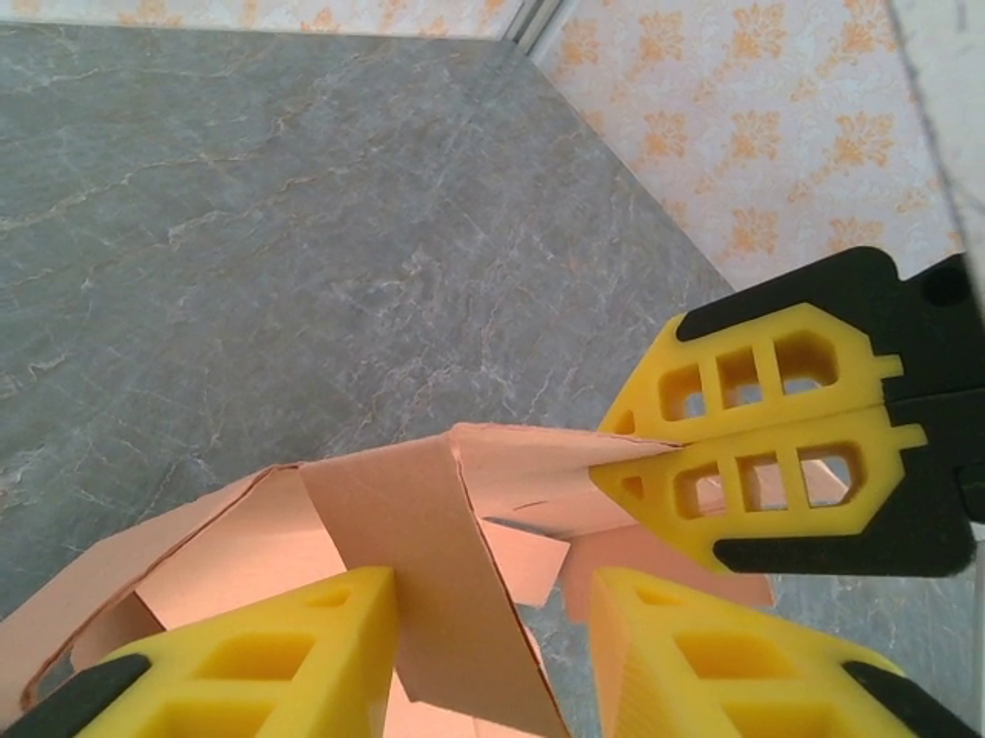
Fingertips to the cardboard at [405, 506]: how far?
About 2.3 centimeters.
